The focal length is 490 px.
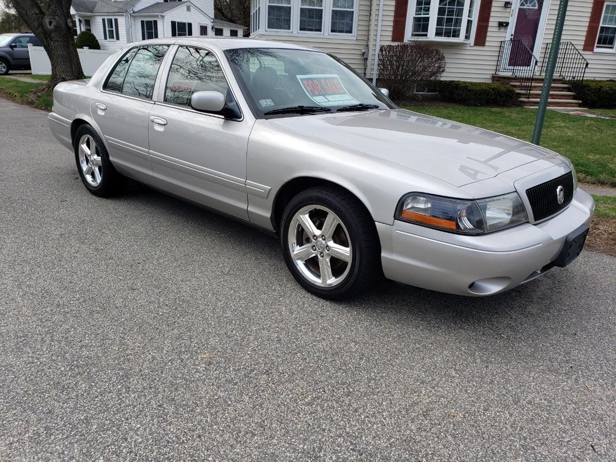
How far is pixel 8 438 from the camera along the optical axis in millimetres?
2072

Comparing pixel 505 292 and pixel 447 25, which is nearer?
pixel 505 292

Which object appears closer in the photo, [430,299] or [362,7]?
[430,299]

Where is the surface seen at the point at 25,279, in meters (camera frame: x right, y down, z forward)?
(-1.97, 0.34, 3.44)

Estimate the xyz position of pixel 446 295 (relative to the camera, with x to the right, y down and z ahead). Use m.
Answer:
(0.97, 0.45, 3.45)

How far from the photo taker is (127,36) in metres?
34.9

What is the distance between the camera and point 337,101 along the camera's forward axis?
399 centimetres

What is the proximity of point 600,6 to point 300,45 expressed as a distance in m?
15.5

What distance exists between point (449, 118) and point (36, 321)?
35.3 ft

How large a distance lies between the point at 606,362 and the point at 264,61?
313 centimetres

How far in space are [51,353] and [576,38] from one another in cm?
1815

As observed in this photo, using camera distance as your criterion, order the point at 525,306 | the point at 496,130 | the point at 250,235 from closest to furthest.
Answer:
the point at 525,306 < the point at 250,235 < the point at 496,130

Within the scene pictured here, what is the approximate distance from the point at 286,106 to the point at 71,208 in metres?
2.65

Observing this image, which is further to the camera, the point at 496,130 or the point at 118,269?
the point at 496,130

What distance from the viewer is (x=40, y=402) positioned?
2.28m

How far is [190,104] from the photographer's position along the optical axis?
12.6 ft

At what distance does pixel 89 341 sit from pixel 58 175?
13.2 ft

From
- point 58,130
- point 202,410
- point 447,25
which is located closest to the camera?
point 202,410

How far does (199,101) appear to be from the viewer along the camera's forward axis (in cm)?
341

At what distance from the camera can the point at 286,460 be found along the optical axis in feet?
6.61

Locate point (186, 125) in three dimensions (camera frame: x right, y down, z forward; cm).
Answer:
(-96, -83, 387)

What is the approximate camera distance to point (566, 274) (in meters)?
3.80

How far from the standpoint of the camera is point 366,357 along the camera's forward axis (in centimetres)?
270
